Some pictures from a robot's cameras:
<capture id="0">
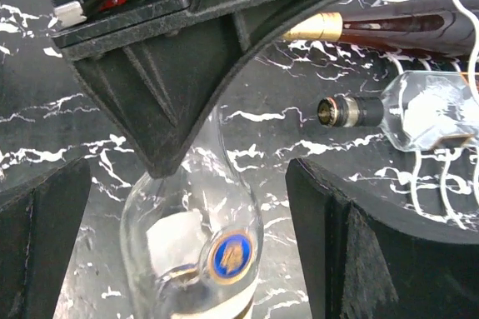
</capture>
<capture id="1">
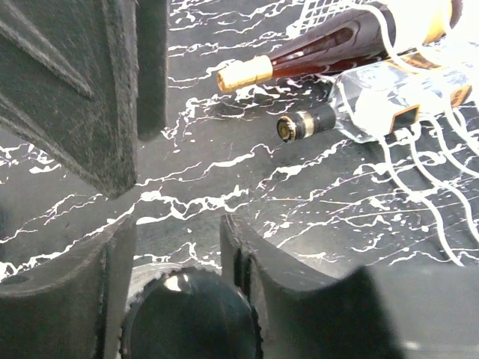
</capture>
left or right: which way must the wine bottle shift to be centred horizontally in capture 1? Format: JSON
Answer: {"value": "left"}
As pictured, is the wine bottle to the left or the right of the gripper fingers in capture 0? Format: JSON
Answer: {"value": "right"}
